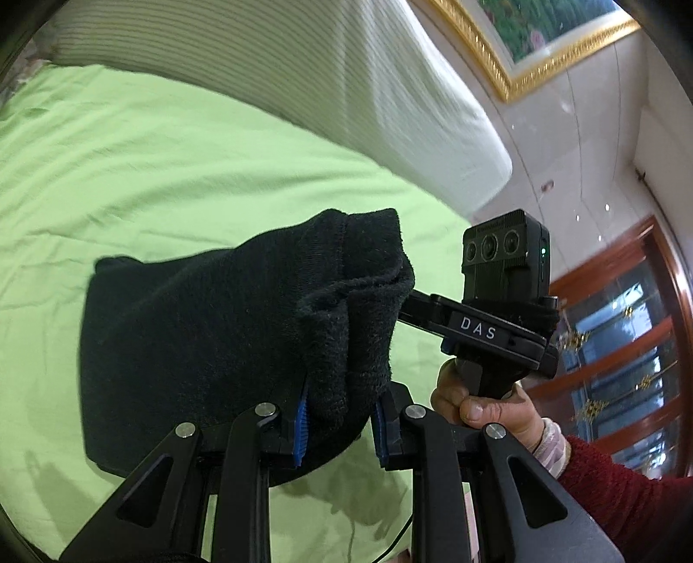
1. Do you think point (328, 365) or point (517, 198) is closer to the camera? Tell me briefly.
Point (328, 365).
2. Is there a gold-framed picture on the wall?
Yes, part of a gold-framed picture shows at the top right.
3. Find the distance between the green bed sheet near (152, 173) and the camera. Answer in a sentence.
The green bed sheet near (152, 173) sits about 9.7 in away.
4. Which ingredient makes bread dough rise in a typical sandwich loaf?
Yeast
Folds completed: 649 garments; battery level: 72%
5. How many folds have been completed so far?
649 garments
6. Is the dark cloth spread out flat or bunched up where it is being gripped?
It is bunched up where it is being gripped.
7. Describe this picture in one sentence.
A hand-held gripper holds a dark piece of fabric over a light green bed sheet, while a person's hand on the right holds another black device marked DAS.
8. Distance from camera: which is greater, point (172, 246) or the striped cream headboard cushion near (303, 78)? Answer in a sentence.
It's the striped cream headboard cushion near (303, 78).
